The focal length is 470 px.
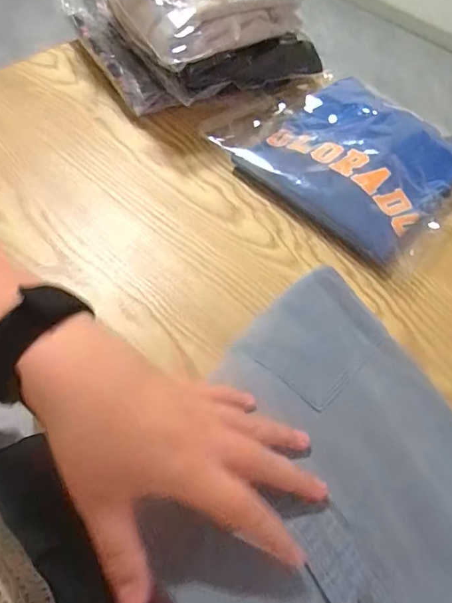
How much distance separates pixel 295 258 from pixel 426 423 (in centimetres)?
21.2

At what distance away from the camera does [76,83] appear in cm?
60.2

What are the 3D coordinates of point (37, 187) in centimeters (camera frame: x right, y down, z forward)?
(-20.9, -12.9, 50.1)

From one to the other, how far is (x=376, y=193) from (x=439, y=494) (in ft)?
1.022

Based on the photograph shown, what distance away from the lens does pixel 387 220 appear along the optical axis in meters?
0.497

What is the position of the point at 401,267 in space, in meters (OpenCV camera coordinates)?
(0.178, -0.038, 0.485)

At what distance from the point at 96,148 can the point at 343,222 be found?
0.979ft

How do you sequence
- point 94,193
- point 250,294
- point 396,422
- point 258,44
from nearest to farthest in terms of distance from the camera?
point 396,422, point 250,294, point 94,193, point 258,44

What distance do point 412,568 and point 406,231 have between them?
1.058 feet

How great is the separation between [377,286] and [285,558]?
11.64 inches

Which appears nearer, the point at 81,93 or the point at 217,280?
the point at 217,280

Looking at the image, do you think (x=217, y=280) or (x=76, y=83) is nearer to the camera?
(x=217, y=280)

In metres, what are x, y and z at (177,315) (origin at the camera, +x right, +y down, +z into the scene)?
(-0.047, 0.010, 0.442)

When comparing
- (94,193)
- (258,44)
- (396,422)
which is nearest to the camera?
(396,422)

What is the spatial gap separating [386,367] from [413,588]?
13.0cm

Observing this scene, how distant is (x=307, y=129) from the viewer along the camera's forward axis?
1.866ft

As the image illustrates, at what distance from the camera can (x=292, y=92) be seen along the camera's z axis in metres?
0.629

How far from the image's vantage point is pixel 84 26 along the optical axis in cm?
60.3

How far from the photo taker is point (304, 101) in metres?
0.613

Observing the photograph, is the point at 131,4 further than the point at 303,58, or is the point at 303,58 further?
the point at 303,58

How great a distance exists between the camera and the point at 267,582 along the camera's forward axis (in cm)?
25.5

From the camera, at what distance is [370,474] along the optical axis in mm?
304

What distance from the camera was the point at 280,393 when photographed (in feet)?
1.045
